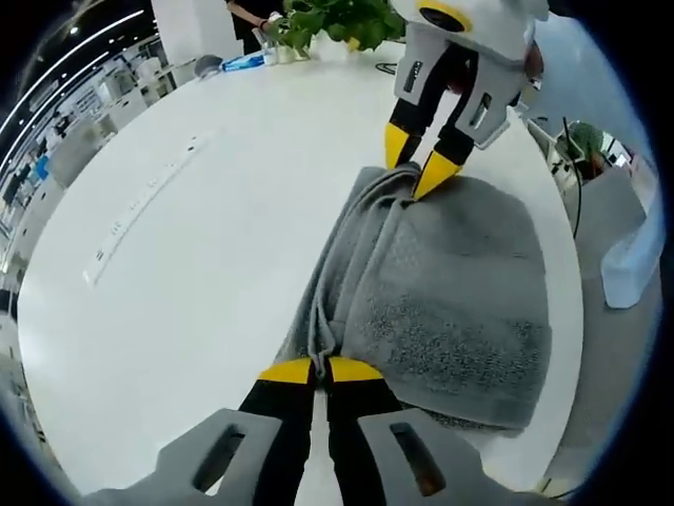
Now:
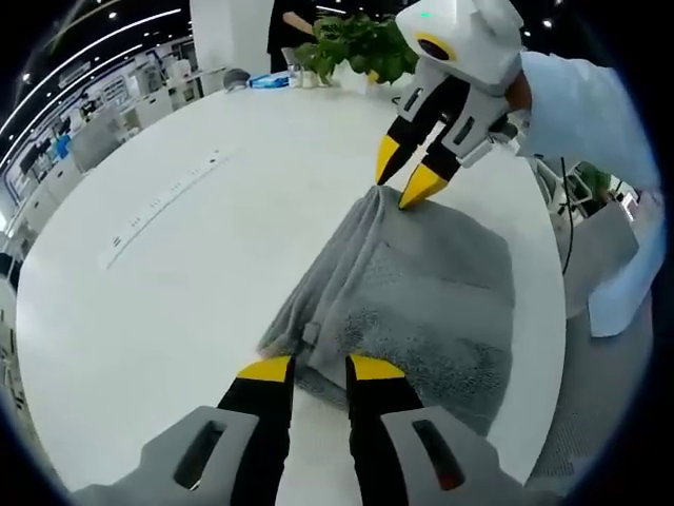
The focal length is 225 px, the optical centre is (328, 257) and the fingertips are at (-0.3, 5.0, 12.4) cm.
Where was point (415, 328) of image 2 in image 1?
[451, 312]
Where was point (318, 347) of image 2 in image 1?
[346, 342]
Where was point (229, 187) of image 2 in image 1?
[211, 174]
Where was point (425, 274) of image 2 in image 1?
[450, 251]
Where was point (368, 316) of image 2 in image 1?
[396, 305]
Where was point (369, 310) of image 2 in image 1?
[397, 298]
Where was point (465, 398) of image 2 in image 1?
[513, 385]
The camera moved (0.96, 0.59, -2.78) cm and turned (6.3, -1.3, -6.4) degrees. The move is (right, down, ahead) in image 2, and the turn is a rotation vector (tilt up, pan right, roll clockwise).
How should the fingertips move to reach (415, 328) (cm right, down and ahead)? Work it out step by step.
In image 1: (451, 312)
Lens distortion: too large to triangulate
Depth ≈ 12.9 cm
Right of the camera ≈ 5.5 cm
Down from the camera ≈ 4.4 cm
From the fingertips = (right, down, depth) - fingertips = (5.5, 4.4, 12.9) - (-0.3, 5.0, 12.4) = (5.8, -0.6, 0.5) cm
If I closed now, would that point be between the fingertips? no
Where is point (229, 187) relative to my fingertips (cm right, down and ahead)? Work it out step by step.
In image 1: (211, 174)
Lens distortion: too large to triangulate
Depth ≈ 27.1 cm
Right of the camera ≈ -13.5 cm
Down from the camera ≈ -9.5 cm
From the fingertips = (right, down, depth) - fingertips = (-13.5, -9.5, 27.1) - (-0.3, 5.0, 12.4) = (-13.2, -14.5, 14.7) cm
If I closed now, would that point be between the fingertips? no
